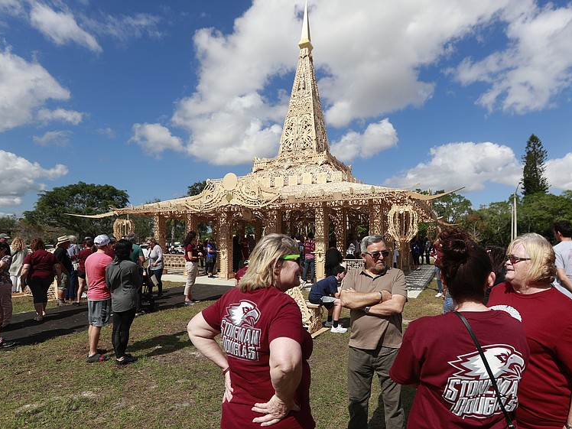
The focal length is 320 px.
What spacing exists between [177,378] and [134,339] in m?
1.88

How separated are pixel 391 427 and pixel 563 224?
3515mm

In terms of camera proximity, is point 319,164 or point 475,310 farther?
point 319,164

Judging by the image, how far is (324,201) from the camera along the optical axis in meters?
11.0

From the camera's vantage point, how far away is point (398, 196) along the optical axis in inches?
389

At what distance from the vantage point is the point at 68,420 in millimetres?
2978

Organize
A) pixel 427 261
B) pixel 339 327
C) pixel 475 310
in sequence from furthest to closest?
pixel 427 261 → pixel 339 327 → pixel 475 310

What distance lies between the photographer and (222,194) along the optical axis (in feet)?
38.4

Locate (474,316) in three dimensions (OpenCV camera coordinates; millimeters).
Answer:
(733, 395, 1219)

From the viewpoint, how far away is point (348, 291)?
8.44 ft

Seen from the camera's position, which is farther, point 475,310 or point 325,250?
point 325,250

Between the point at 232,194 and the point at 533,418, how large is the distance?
10715mm

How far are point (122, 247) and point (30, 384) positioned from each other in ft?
5.81

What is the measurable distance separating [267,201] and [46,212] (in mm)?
40804

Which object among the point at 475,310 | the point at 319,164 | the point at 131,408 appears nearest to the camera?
the point at 475,310

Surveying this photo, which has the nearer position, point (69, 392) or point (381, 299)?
point (381, 299)

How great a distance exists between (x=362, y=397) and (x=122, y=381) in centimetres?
288

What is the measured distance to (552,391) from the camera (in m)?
1.40

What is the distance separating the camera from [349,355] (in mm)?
2531

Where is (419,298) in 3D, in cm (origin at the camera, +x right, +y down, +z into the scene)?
(362, 228, 855)

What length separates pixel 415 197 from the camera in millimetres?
9476

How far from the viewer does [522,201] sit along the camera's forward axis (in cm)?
3826

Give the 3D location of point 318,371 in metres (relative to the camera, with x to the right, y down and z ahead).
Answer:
(0.41, 1.95, 3.96)
